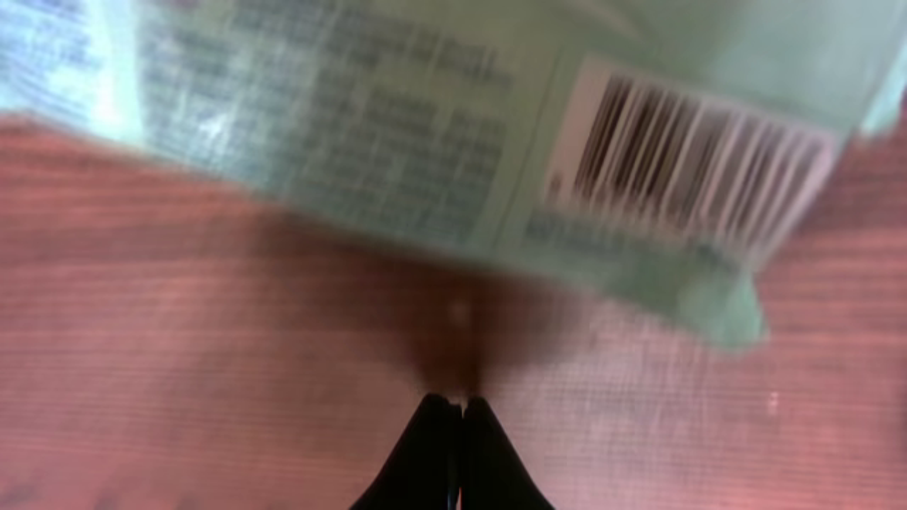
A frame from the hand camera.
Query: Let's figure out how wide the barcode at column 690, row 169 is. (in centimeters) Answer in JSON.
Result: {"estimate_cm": 2.1}
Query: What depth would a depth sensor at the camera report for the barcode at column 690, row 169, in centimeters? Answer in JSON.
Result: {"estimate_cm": 6.8}
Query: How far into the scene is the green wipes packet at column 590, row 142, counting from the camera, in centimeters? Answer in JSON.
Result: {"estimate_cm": 6.9}
